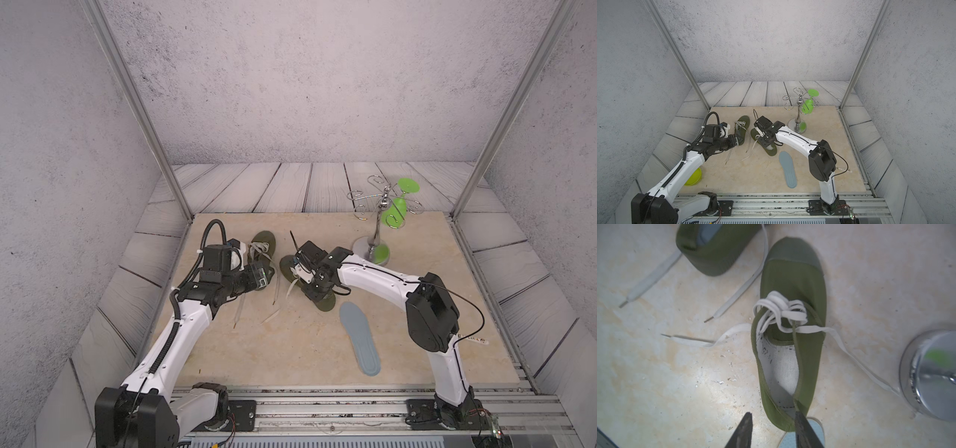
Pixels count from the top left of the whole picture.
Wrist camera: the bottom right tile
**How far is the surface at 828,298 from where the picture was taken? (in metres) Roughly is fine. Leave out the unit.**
0.22

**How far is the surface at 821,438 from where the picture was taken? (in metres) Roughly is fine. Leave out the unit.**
0.22

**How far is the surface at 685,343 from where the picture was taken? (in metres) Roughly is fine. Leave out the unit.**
0.22

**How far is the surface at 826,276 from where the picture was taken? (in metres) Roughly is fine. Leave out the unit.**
0.22

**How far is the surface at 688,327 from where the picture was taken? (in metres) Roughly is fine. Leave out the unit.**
0.22

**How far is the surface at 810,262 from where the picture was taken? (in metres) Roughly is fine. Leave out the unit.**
0.18

